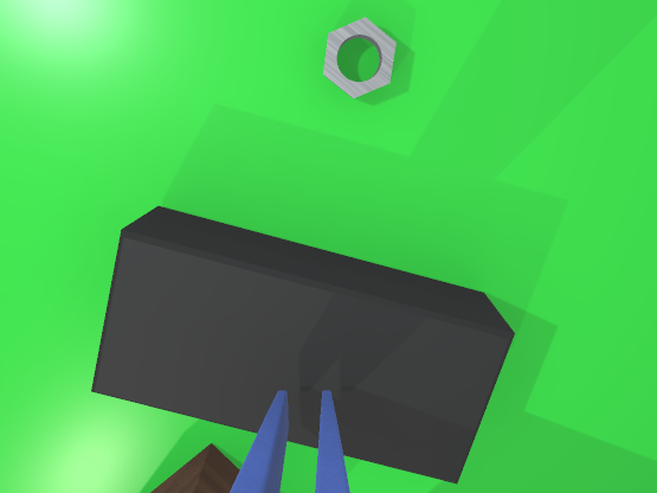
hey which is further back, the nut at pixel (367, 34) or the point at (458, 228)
the point at (458, 228)
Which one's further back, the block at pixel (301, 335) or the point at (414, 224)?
the point at (414, 224)
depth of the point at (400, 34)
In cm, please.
~16.8 centimetres
